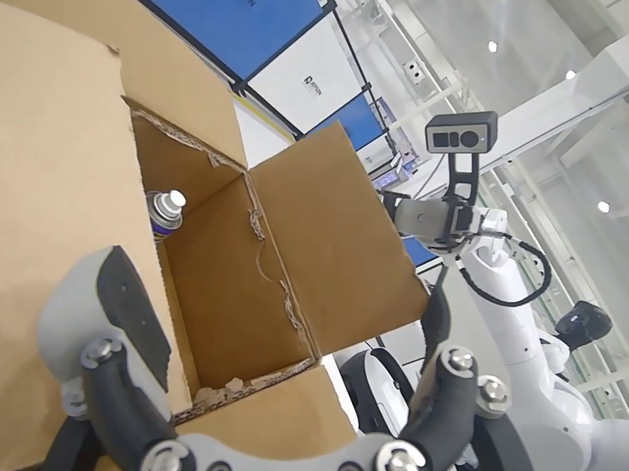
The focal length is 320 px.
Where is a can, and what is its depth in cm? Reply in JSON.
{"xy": [167, 213], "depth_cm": 31.3}
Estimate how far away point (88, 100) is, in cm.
20.0
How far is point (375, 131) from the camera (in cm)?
501.4
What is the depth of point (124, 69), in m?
0.255
